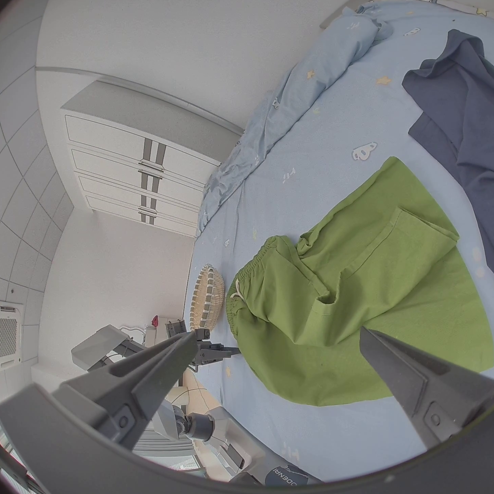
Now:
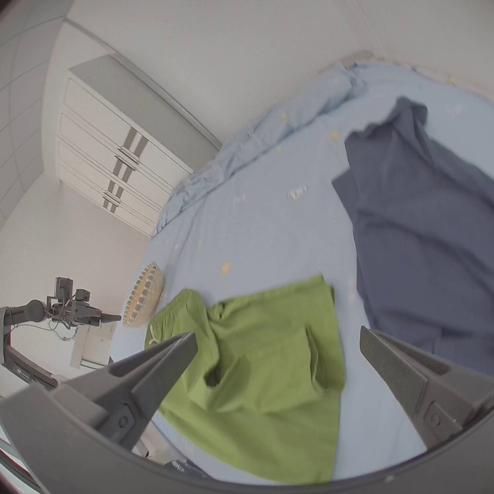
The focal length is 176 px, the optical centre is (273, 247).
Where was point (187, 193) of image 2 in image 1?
[223, 185]
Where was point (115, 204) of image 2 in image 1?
[152, 216]
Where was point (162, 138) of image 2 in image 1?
[179, 139]
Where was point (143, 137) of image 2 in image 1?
[160, 144]
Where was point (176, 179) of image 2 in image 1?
[204, 175]
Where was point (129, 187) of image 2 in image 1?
[160, 196]
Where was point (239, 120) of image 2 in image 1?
[252, 98]
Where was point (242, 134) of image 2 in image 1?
[265, 108]
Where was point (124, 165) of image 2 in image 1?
[150, 176]
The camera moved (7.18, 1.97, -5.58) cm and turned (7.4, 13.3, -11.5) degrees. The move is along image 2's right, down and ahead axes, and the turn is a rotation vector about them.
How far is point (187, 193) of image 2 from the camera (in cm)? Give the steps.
Match in image 1: (223, 185)
Lens distortion: too large to triangulate
Depth by eye: about 92.5 cm
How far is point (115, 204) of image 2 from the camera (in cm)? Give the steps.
Match in image 1: (152, 216)
Lens distortion: too large to triangulate
Depth by eye: about 169.4 cm
